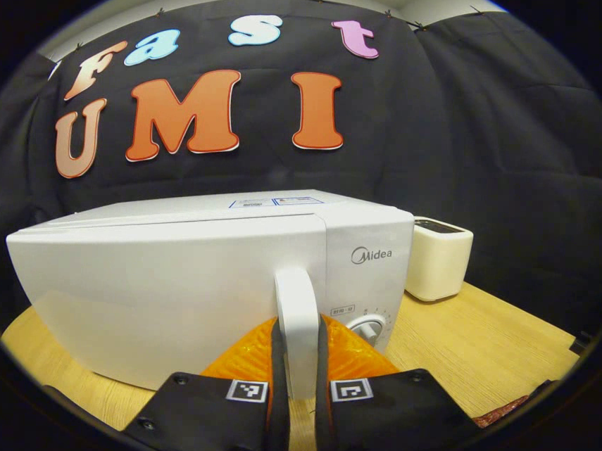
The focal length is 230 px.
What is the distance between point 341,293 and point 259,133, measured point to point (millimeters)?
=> 598 millimeters
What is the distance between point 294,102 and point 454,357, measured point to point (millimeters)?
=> 783 millimeters
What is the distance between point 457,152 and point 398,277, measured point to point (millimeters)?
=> 894 millimeters
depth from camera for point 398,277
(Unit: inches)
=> 5.5 inches
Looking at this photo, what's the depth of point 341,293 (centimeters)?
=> 13.4 centimeters
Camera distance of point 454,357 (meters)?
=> 0.201 meters
